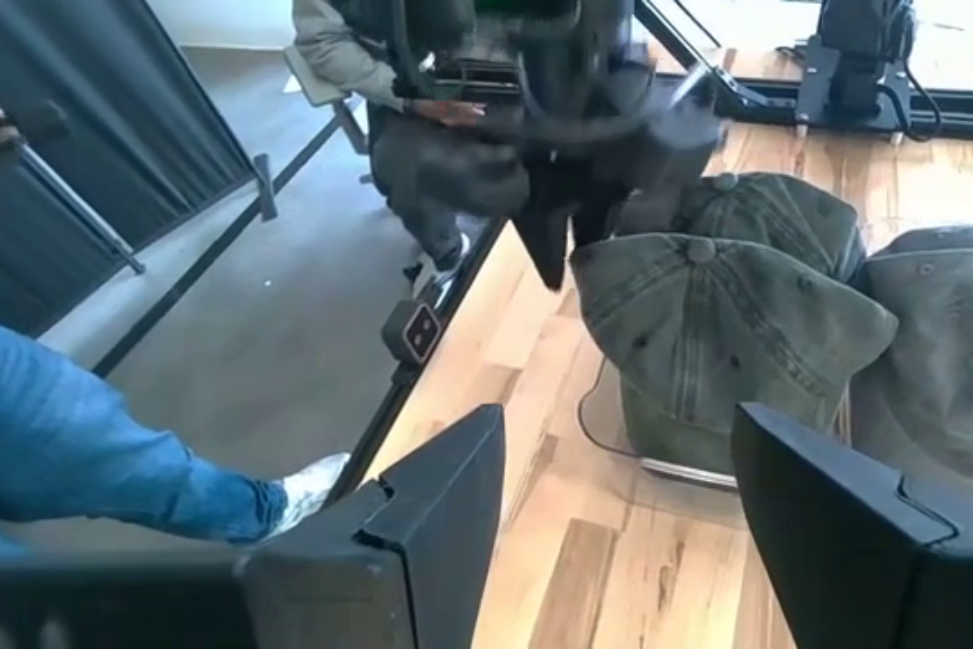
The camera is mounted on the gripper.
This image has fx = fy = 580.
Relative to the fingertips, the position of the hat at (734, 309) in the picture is higher.
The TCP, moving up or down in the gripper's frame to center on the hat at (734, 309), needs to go 5 centimetres down.
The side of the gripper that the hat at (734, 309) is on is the right.
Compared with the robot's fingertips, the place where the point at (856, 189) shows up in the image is higher.
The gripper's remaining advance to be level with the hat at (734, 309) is 21 centimetres.
